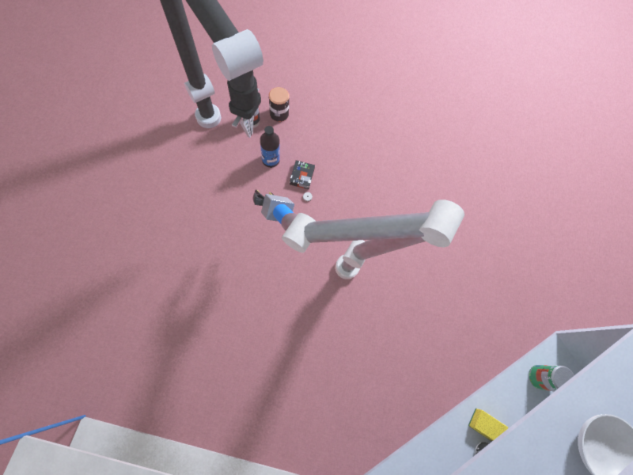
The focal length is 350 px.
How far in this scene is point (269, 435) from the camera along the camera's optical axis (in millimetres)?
1026

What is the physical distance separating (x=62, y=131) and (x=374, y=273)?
1218 millimetres

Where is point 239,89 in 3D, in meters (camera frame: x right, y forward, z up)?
(-0.162, 0.745, 0.312)

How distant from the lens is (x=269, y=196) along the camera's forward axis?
90.7 cm

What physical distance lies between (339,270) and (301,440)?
0.515 metres

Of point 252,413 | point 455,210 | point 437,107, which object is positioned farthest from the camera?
point 437,107

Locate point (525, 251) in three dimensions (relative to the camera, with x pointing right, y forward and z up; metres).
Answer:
(0.761, 1.286, -0.050)

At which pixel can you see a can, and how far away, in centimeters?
[278,104], 126.4 centimeters

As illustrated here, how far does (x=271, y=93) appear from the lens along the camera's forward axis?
127.1cm

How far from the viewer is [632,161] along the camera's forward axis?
1.459 meters

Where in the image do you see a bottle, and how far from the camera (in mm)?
(270, 147), 1176 mm

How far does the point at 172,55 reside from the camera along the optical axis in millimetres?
1417

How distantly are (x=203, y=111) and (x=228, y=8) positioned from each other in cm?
59.6

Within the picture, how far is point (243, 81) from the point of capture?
0.726 m

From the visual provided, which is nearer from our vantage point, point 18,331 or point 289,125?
point 18,331

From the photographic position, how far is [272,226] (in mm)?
1229

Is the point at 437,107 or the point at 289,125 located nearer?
the point at 289,125

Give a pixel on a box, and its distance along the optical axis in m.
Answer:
[302, 174], 1.273 m

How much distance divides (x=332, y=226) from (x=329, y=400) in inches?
24.27

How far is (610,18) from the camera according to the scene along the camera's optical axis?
172.1 cm
